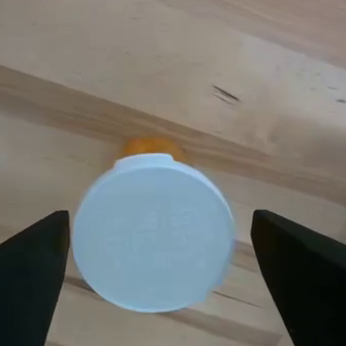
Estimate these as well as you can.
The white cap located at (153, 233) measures four centimetres across.
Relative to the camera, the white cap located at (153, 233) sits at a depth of nine centimetres.
